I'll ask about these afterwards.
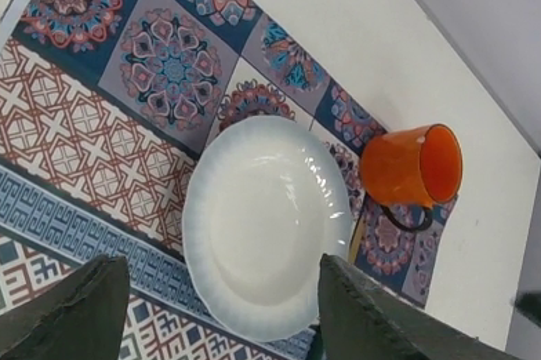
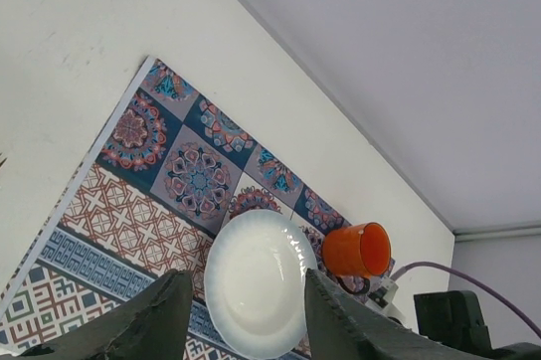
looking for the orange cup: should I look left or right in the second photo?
Right.
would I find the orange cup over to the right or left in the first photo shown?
Right.
